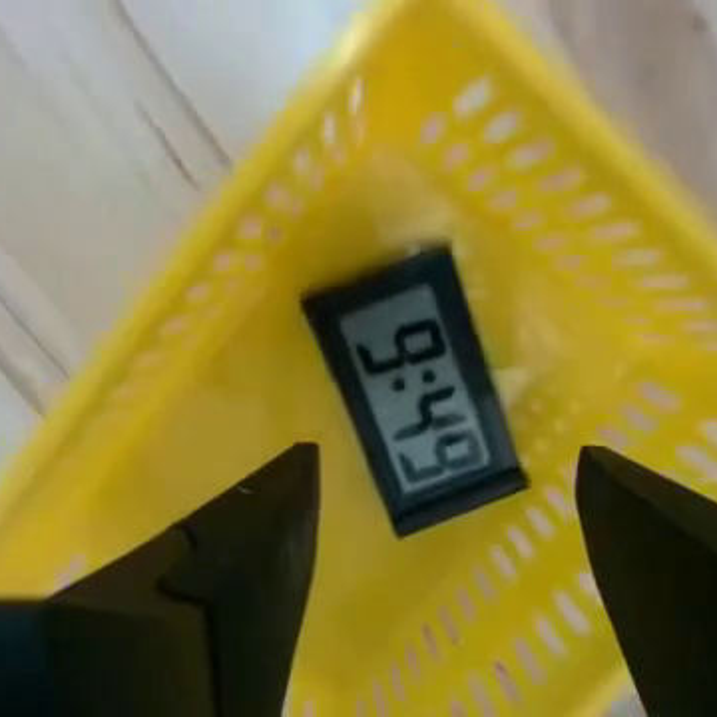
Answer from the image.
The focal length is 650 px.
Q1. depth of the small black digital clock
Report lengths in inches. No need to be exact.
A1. 6 in.

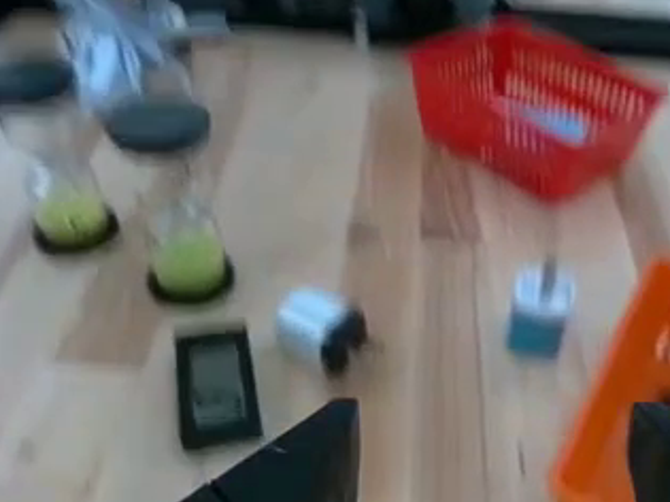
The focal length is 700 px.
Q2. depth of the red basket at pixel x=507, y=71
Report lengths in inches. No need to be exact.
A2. 22 in.

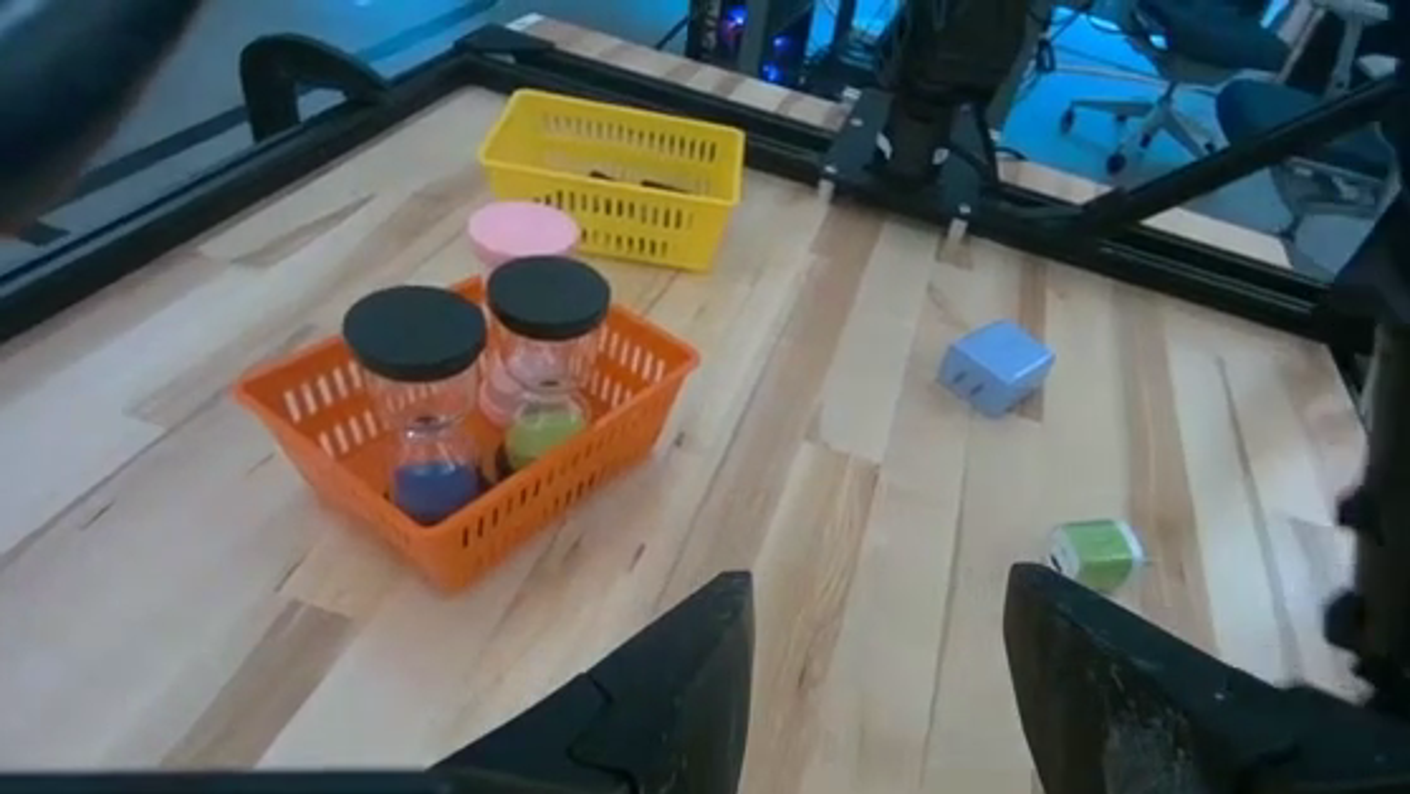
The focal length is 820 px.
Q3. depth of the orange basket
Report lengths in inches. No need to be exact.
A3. 13 in.

